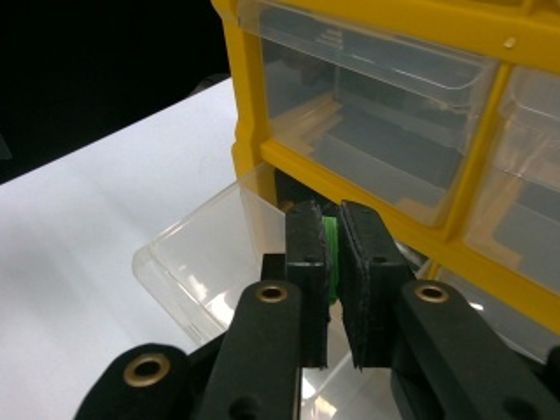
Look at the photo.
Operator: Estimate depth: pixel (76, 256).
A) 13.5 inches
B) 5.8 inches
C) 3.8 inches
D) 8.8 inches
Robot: A)
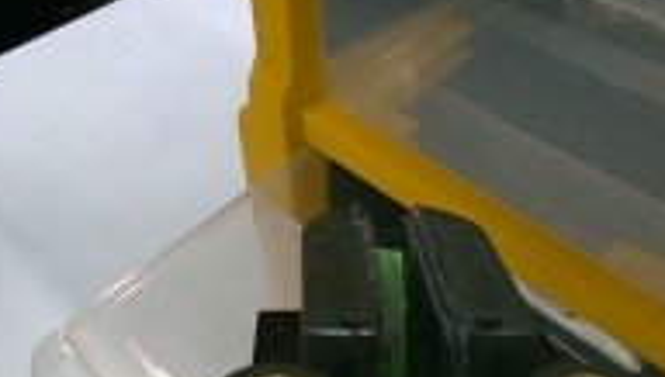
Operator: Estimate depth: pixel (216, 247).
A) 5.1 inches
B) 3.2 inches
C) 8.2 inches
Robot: C)
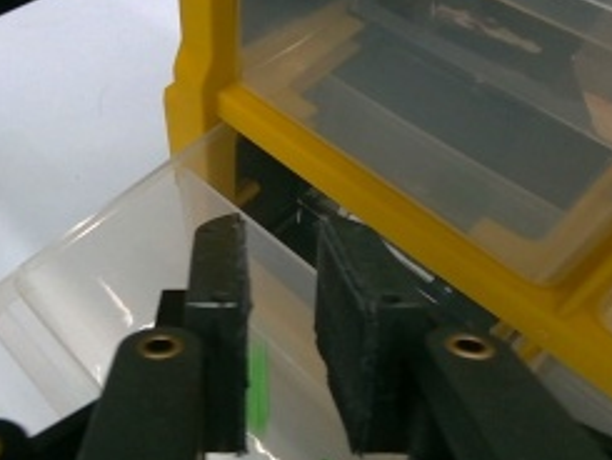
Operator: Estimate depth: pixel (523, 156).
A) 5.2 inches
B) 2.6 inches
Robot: A)
